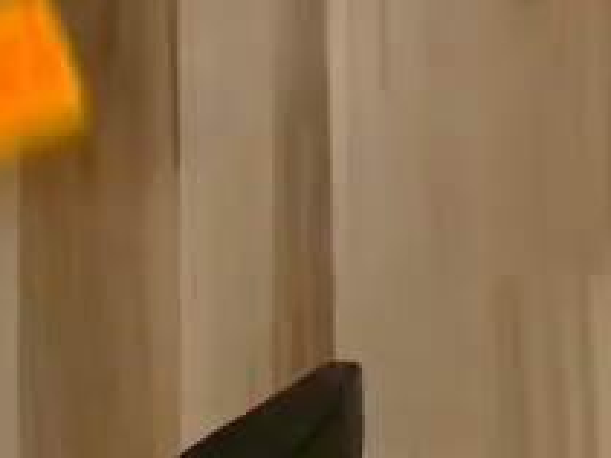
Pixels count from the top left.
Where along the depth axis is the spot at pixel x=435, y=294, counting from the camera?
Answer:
28.6 cm from the camera.
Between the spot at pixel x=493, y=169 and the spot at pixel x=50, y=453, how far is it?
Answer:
It comes to 15.4 cm.
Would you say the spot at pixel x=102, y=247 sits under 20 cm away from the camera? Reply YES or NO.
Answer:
NO
